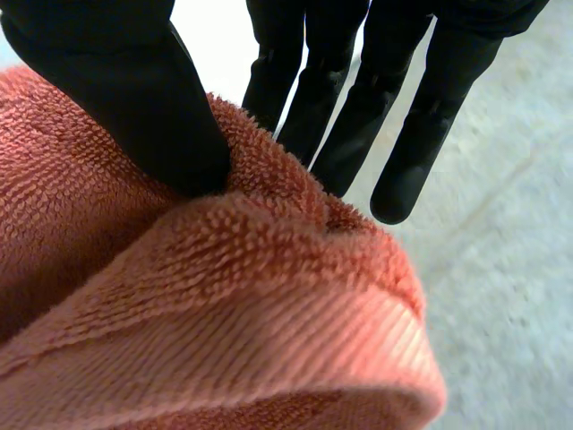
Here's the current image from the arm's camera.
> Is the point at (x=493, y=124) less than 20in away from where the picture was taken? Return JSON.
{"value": false}
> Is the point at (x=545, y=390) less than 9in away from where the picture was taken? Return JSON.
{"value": false}
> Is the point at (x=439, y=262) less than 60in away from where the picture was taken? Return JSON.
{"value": true}
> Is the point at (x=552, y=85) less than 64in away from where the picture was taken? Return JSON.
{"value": true}
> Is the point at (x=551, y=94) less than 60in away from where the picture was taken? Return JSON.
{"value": true}
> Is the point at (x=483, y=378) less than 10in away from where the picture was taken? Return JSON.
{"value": false}
